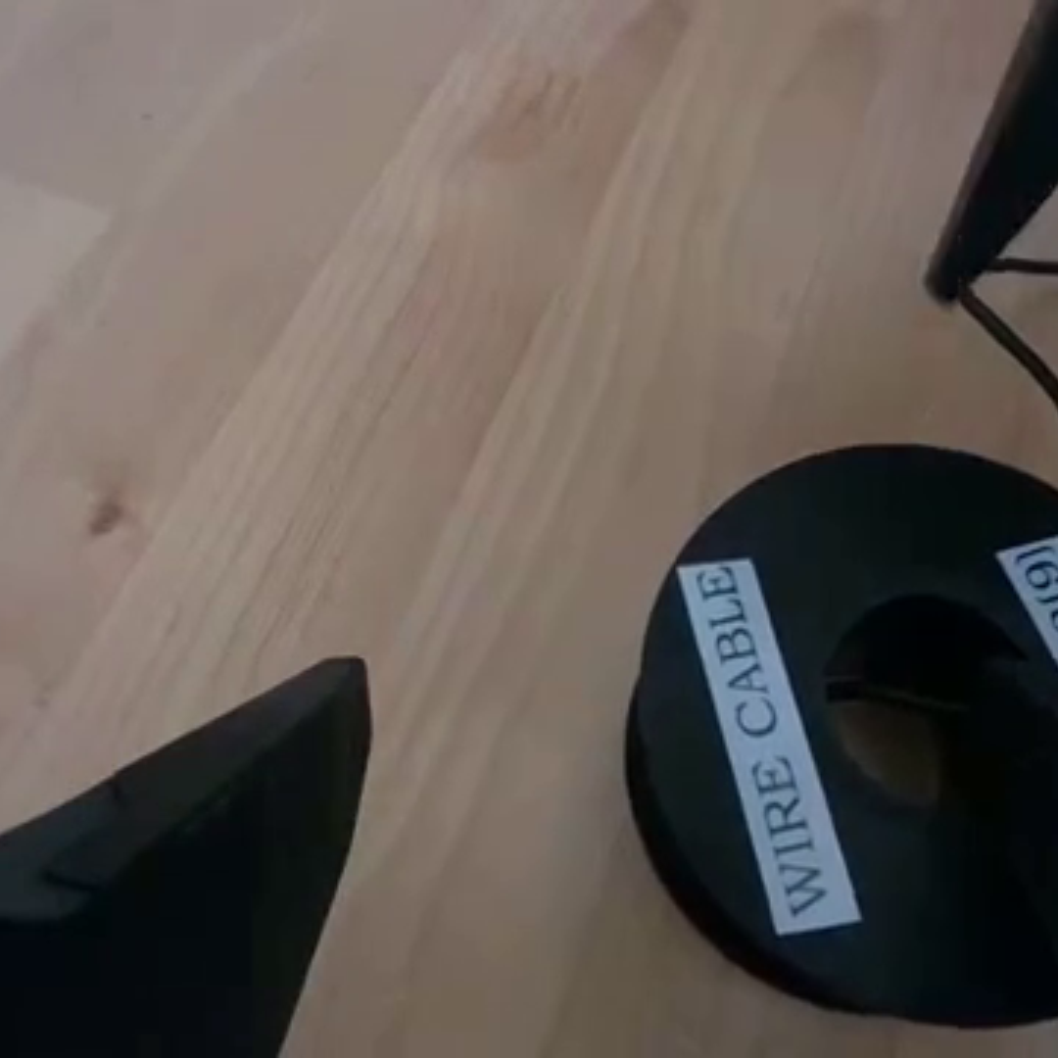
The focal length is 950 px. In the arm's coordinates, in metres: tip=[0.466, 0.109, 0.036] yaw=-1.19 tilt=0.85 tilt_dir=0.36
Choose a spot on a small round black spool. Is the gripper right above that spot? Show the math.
Small round black spool: at (871, 527)
Going straight down, the gripper lands at: (674, 710)
Gap right in the picture ≈ 0.025 m
Gap up in the picture ≈ 0.023 m
Picture right, in the arm's axes = (cos(yaw), sin(yaw)) = (cos(-1.19), sin(-1.19)) = (0.372, -0.928)
Picture up, in the arm's axes = (-sin(yaw), cos(yaw)) = (0.928, 0.372)
Move = gap right × picture right + gap up × picture up = 0.025 × (0.372, -0.928) + 0.023 × (0.928, 0.372) = (0.031, -0.015) m
New position = tip + move = (0.466, 0.109) + (0.031, -0.015) = (0.497, 0.094) m
Distance to move = √(0.031² + (-0.015)²) = 0.034 m
Lined up (within 0.02 m)? 0.034 ≥ 0.02, so no
